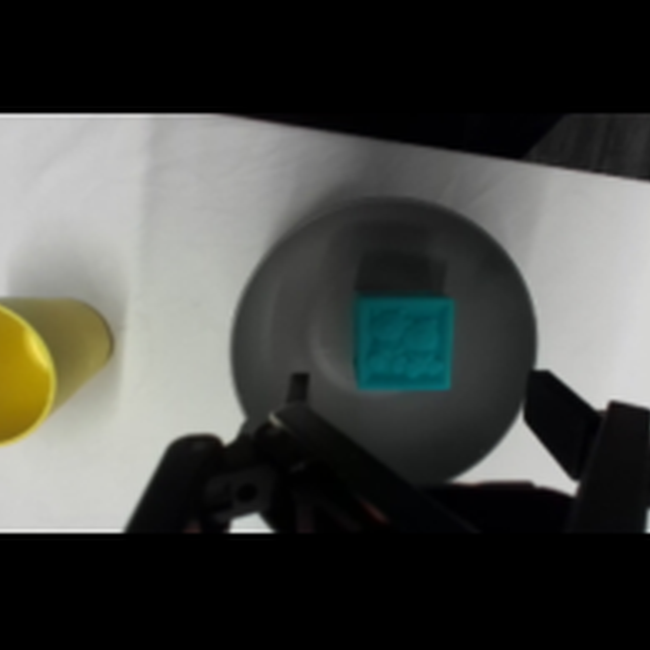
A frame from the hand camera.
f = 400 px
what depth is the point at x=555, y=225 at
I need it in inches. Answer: 10.8 inches
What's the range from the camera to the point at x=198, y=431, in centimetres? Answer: 29.7 centimetres
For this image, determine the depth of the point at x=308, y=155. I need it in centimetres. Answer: 26.5 centimetres
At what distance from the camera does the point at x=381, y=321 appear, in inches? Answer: 8.8 inches
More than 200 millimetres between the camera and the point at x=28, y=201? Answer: yes
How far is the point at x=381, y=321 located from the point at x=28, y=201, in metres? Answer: 0.242 metres
